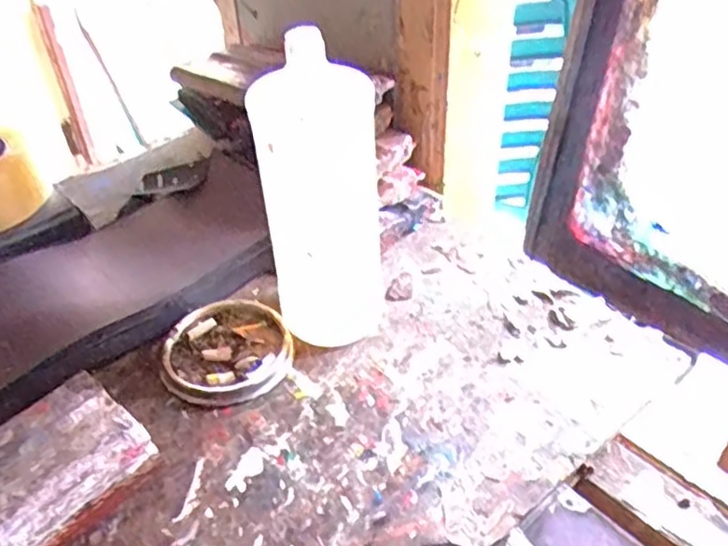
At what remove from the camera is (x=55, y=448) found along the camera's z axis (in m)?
0.46

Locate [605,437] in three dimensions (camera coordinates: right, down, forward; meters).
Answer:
(0.166, 0.113, 0.481)

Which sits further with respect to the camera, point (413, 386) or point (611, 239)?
point (413, 386)

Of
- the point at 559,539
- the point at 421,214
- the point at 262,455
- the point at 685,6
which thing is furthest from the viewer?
the point at 421,214

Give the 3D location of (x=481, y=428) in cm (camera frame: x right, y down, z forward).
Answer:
(8.2, 11.0, 49.1)

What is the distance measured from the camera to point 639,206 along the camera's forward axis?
1.338ft

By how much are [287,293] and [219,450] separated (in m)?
0.13

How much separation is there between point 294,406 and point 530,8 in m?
0.43

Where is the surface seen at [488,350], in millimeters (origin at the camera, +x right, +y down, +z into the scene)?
(97, 60, 544)

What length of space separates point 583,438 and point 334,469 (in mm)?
172

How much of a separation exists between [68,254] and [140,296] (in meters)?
0.07

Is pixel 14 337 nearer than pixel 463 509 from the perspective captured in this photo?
No

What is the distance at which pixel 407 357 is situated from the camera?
54.2cm

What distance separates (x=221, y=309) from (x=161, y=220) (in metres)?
0.10

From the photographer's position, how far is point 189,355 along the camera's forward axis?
0.54 meters

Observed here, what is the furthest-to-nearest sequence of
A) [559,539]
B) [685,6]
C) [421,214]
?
[421,214], [559,539], [685,6]

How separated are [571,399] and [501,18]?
0.35 m

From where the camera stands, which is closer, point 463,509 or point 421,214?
point 463,509

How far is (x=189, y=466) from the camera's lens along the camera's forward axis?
18.55 inches

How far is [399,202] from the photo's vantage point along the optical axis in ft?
2.11

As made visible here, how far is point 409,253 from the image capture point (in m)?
0.63

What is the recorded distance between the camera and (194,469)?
1.539 feet

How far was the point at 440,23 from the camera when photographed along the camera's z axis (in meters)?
0.59
